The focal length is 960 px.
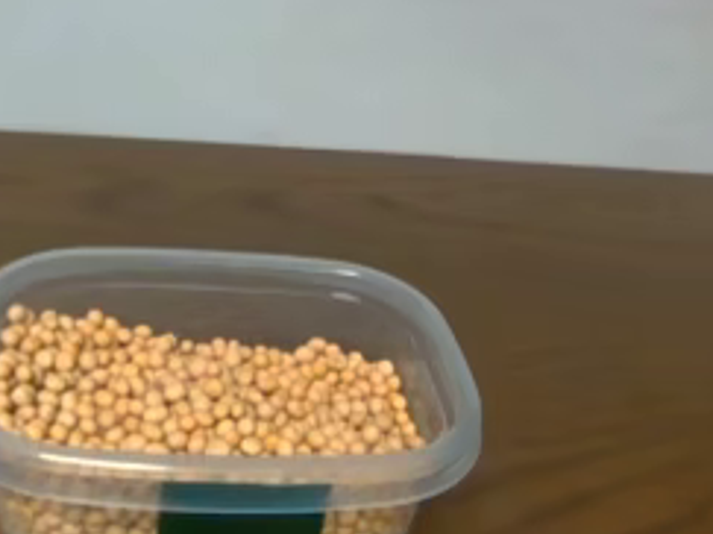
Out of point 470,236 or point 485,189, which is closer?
point 470,236

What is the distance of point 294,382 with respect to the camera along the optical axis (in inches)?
12.82

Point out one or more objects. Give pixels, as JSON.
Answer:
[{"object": "clear tub", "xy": [206, 426]}]

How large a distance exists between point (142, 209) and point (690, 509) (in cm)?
31.4

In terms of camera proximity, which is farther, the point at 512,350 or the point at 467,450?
the point at 512,350

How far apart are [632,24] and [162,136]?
12.25 inches

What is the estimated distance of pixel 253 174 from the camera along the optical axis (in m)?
0.590

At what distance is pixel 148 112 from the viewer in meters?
0.599

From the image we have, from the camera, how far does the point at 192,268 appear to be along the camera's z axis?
13.37 inches

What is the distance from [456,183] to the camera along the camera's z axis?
0.624 meters

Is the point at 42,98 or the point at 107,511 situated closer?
the point at 107,511

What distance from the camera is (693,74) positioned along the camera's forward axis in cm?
66.7

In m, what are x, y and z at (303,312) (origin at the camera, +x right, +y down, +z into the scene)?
(-0.020, 0.017, 0.350)

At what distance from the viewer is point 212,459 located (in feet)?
0.839

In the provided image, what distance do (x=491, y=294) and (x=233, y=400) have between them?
228 millimetres

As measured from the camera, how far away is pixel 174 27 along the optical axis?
577 millimetres

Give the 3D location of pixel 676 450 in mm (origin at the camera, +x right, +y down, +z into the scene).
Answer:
(133, 78, 414)

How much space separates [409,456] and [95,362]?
10.8 cm
